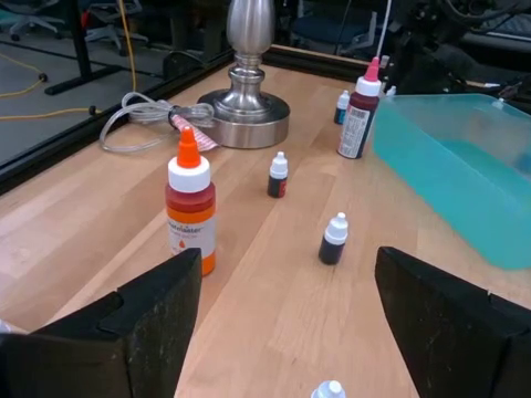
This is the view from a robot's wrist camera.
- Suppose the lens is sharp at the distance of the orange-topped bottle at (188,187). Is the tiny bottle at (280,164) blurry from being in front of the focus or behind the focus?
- Behind the focus.
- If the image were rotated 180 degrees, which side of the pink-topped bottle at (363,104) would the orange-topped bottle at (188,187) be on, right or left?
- Right.
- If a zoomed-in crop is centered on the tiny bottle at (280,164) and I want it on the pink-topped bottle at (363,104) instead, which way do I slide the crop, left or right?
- Right.
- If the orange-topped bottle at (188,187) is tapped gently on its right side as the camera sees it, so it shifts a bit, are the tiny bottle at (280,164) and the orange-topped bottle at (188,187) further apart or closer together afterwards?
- Further apart.
